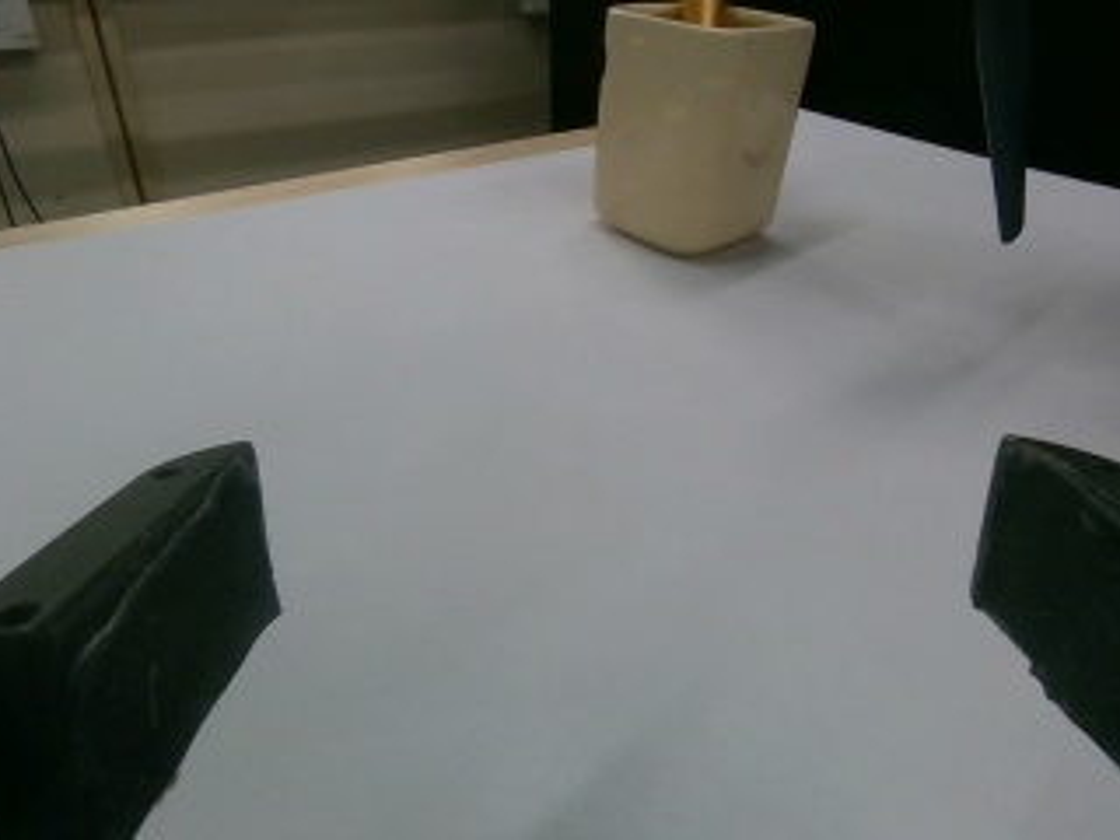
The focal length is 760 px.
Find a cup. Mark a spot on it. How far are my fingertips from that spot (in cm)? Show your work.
Where the fingertips would meet: pixel (611, 471), depth ≈ 11.4 cm
Cup: pixel (698, 134), depth ≈ 35.5 cm
Forward = object depth - fingertip depth = 35.5 - 11.4 = 24.1 cm
Right of the fingertips ≈ 6.1 cm
Down from the fingertips ≈ -14.1 cm
Total distance = √(forward² + right² + down²) = √(24.1² + 6.1² + (-14.1)²) = 28.6 cm
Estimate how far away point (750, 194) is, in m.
0.39
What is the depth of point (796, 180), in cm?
51.5
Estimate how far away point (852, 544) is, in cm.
22.6
